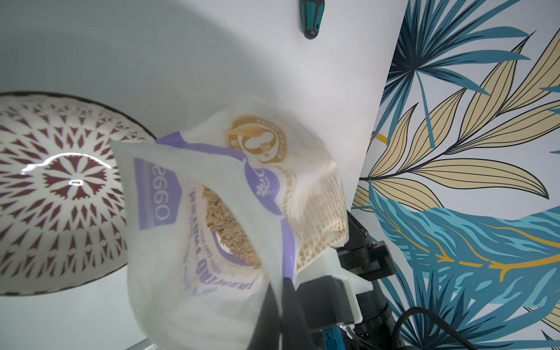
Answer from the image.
What depth does the camera see the green-handled screwdriver seen at <309, 18> at in centimetres?
25.1 cm from the camera.

What's the camera depth reading for point <368, 214> in centimetres?
Approximately 61.7 cm.

Say the depth of point <91, 35>. [centimetres]
About 14.1 cm.

